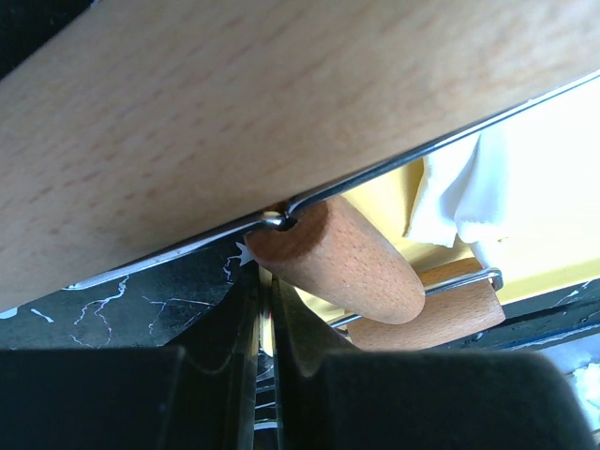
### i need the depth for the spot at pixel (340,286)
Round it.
11 centimeters

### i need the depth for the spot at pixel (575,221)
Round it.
19 centimeters

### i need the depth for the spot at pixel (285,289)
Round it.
12 centimeters

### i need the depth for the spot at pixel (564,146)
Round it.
14 centimeters

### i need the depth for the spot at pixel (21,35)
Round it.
6 centimeters

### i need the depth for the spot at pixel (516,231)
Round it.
18 centimeters

